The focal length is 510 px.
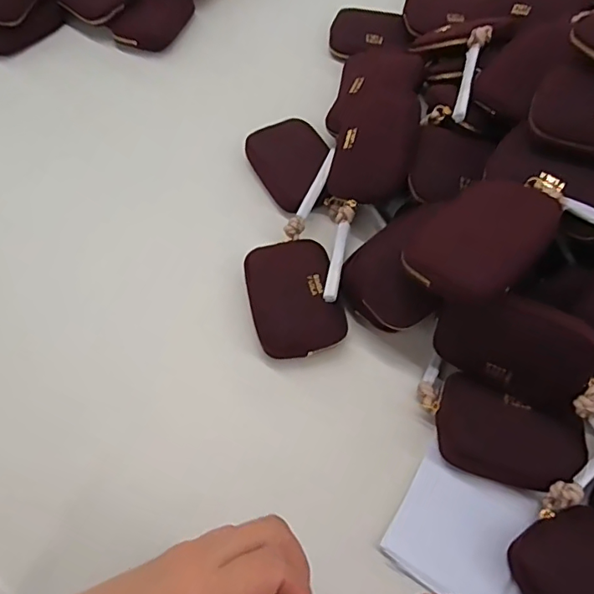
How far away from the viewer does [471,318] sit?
400 millimetres

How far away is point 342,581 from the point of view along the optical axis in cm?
42.3

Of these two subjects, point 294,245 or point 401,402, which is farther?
point 294,245

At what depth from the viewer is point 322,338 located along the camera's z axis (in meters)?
0.456

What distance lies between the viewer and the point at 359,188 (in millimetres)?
504

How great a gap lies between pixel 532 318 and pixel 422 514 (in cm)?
17.6

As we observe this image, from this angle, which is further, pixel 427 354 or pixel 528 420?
pixel 427 354

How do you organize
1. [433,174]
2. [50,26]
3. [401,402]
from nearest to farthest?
[401,402], [433,174], [50,26]

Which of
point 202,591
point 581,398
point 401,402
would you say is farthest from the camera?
point 401,402

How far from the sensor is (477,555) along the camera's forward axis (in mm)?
394

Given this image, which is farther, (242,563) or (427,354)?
(427,354)

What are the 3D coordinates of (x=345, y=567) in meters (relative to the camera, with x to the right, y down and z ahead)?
(0.040, 0.225, 0.427)

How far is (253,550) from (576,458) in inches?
10.97

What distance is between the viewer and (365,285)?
0.448 metres

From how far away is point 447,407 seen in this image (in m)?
0.425

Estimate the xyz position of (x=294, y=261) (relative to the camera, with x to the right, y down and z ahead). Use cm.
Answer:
(-0.2, -3.4, 49.0)

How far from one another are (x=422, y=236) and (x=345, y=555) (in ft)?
0.899

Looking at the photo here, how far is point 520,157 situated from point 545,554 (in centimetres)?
32.1

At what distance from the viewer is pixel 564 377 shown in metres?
0.398

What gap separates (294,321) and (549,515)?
0.250 meters

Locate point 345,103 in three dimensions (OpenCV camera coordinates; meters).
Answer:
(0.055, -0.218, 0.577)

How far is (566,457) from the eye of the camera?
1.311 feet

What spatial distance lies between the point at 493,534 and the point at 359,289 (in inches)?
8.68
